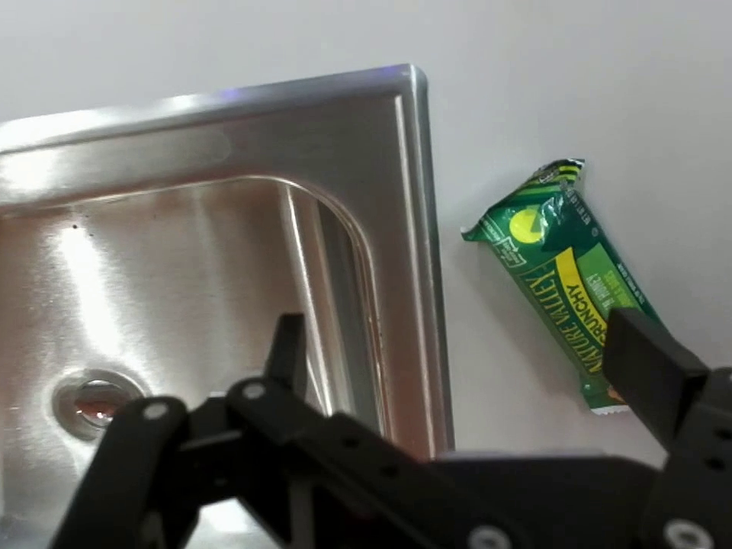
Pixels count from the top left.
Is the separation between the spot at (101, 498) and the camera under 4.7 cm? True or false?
False.
